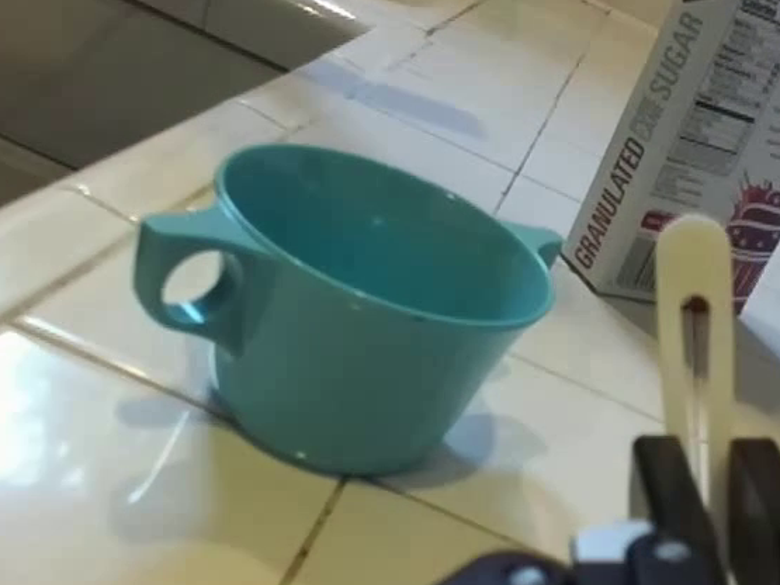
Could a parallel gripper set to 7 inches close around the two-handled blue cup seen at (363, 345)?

yes

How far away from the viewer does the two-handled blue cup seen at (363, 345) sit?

9.8 inches

